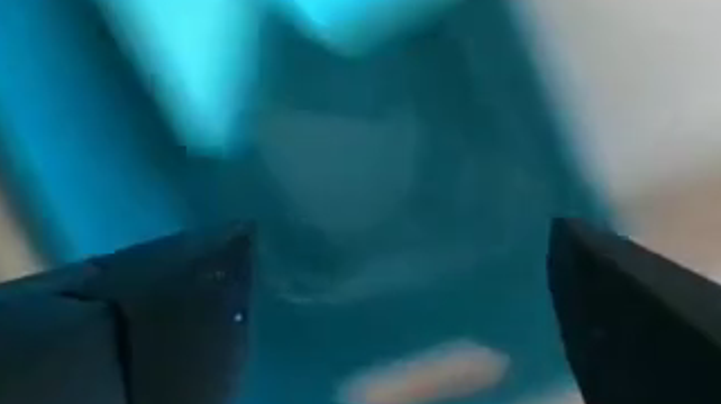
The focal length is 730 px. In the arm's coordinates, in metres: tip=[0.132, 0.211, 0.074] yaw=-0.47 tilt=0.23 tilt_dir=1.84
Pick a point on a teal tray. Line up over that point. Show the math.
Teal tray: pixel (288, 120)
Spot straight below the gripper: (427, 141)
Offset right in the picture ≈ -0.037 m
Offset up in the picture ≈ 0.005 m
Picture right, in the arm's axes = (cos(yaw), sin(yaw)) = (cos(-0.47), sin(-0.47)) = (0.892, -0.453)
Picture up, in the arm's axes = (-sin(yaw), cos(yaw)) = (0.453, 0.892)
Move = offset right * picture right + offset up * picture up = -0.037 * (0.892, -0.453) + 0.005 * (0.453, 0.892) = (-0.031, 0.021) m
Target = tip + move = (0.132, 0.211) + (-0.031, 0.021) = (0.101, 0.232) m
Length of the move = sqrt((-0.031)^2 + 0.021^2) = 0.037 m
Already lined up (within 0.02 m)? 0.037 >= 0.02, so no
